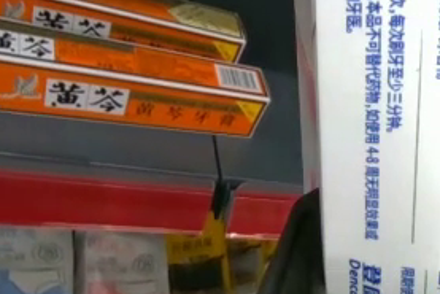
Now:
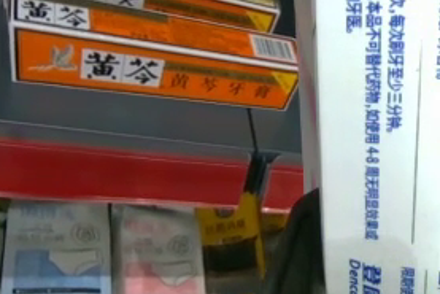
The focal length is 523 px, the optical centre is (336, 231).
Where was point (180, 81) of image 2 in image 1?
[145, 110]
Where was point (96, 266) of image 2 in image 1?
[57, 285]
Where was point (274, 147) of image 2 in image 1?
[237, 174]
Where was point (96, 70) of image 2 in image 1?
[60, 99]
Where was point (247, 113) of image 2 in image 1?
[212, 141]
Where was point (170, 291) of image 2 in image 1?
out of view
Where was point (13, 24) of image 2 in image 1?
out of view
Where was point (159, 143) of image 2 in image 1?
[123, 171]
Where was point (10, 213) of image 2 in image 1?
out of view
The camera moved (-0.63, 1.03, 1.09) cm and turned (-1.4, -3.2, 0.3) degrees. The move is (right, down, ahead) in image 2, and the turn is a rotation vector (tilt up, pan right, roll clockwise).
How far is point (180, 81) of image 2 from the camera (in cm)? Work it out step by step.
Match in image 1: (145, 110)
Lens distortion: small
Without the rotation = (145, 110) rotated by (1.4, 3.2, -0.3) degrees = (176, 100)
Disparity in y = 100 - 81 = 19 px
Pixels from centre = 100 - 231 = -131 px
Depth = (focal length · move down - pixels from centre · move ahead) / disparity = (523 · 1.03 - (-131) · 1.09) / 19 = (538.69 - (-142.79)) / 19 = 681.48 / 19 = 35.9 cm
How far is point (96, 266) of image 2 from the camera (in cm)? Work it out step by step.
Match in image 1: (57, 285)
Lens distortion: small
Without the rotation = (57, 285) rotated by (1.4, 3.2, -0.3) degrees = (94, 272)
Disparity in y = 272 - 266 = 6 px, too small to triangulate
Depth ≈ 67.0 cm
